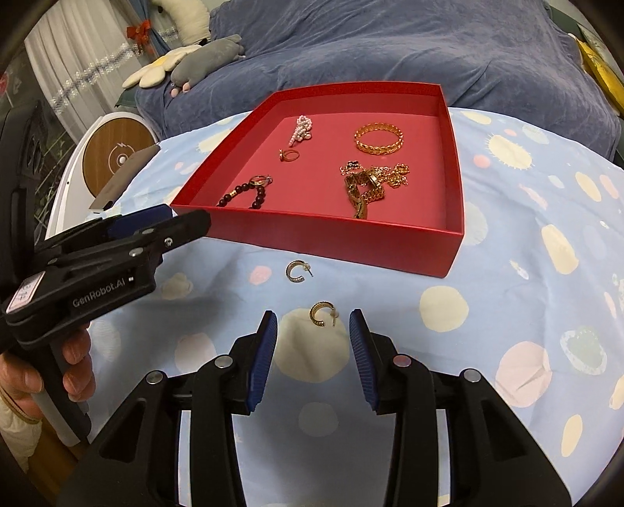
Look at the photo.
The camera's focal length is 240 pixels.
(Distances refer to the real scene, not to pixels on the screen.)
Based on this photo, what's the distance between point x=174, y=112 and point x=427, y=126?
116.6cm
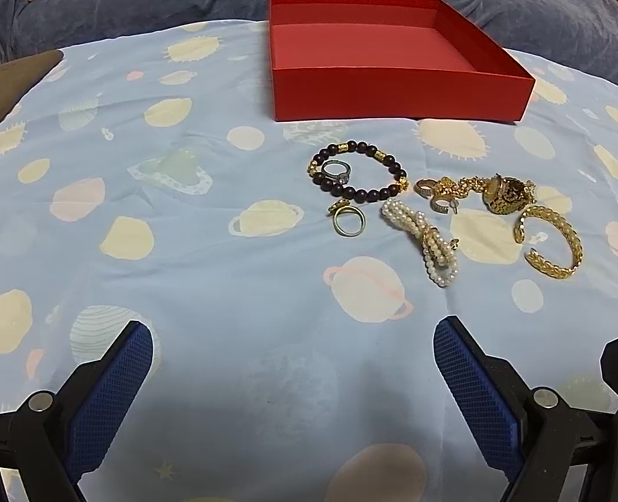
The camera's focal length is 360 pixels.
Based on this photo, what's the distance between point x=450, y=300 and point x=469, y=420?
11.5cm
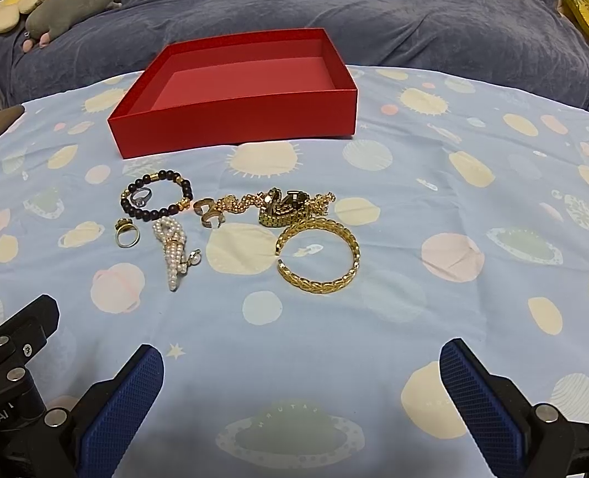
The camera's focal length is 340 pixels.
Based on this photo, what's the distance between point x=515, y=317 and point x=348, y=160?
19.5cm
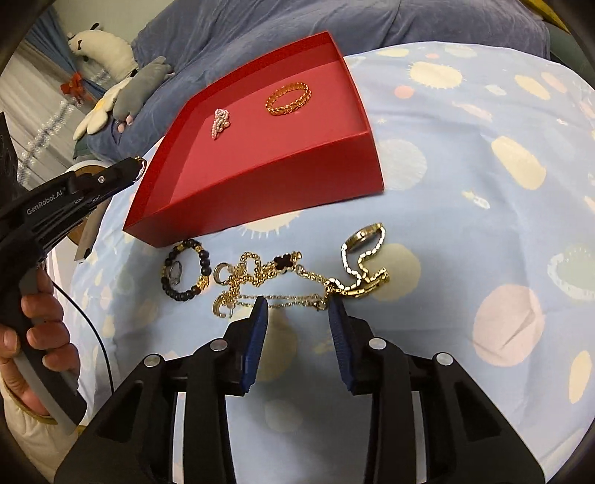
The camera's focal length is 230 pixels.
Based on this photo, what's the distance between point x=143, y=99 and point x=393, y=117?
125.1cm
